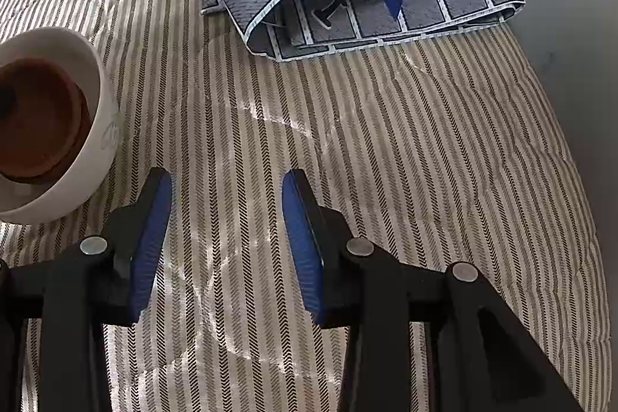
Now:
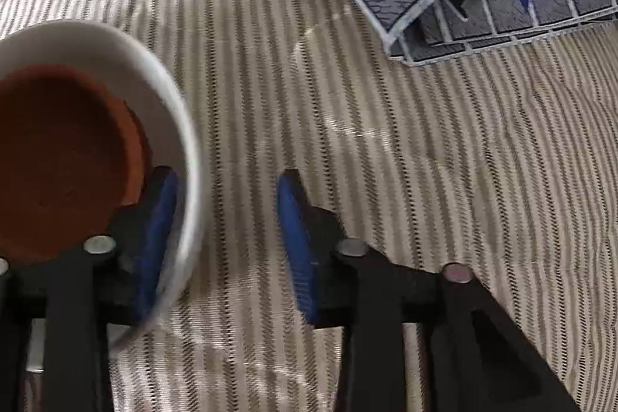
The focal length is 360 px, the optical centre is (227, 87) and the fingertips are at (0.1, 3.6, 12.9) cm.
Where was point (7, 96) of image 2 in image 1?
[2, 81]
